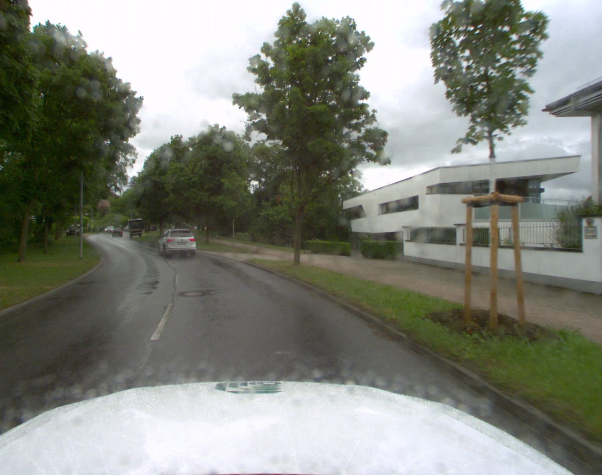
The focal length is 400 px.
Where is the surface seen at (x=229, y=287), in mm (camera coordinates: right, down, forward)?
(-2015, 1324, 10791)

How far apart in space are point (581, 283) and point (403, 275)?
16.6 ft

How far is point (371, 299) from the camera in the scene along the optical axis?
25.9 feet

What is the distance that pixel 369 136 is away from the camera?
48.1 ft

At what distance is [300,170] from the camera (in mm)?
16304

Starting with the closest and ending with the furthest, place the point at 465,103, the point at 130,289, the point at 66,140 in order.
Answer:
the point at 465,103, the point at 130,289, the point at 66,140

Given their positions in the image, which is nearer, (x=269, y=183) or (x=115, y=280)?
(x=115, y=280)

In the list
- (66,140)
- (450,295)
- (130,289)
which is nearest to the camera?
(450,295)

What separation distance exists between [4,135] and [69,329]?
6219mm

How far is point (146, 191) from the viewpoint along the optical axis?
145 feet

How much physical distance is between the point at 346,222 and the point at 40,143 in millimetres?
50941

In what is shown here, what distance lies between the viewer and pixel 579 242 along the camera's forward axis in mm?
10738

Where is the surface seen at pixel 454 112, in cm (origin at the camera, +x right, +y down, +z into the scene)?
(198, -165, 572)

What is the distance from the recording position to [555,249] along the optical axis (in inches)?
448

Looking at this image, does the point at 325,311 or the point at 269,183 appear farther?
the point at 269,183

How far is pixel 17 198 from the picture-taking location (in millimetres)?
15430

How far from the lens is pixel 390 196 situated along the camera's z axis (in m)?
39.9

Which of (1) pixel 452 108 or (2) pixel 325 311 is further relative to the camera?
(2) pixel 325 311

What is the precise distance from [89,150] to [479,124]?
54.8 feet

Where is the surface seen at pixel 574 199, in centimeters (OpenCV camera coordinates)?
(941, -135, 1581)

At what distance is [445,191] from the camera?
99.7 feet

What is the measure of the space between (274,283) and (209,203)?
2452 cm

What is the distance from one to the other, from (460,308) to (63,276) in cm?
1161
